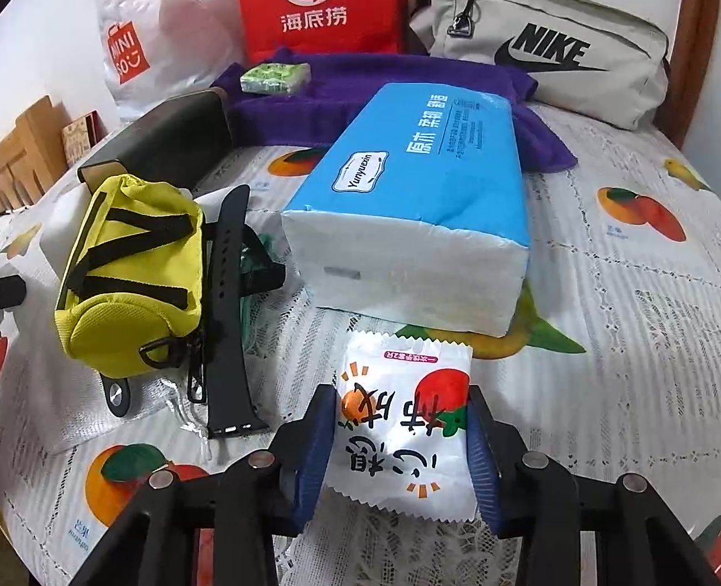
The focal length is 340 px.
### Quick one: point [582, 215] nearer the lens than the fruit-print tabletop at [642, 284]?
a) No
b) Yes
a

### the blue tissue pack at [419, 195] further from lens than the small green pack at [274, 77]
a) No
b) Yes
a

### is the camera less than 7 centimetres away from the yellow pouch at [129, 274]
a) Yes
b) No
b

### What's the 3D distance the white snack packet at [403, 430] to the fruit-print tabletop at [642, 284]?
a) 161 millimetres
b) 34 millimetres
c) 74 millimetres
a

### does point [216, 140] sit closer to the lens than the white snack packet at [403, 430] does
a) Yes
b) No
b

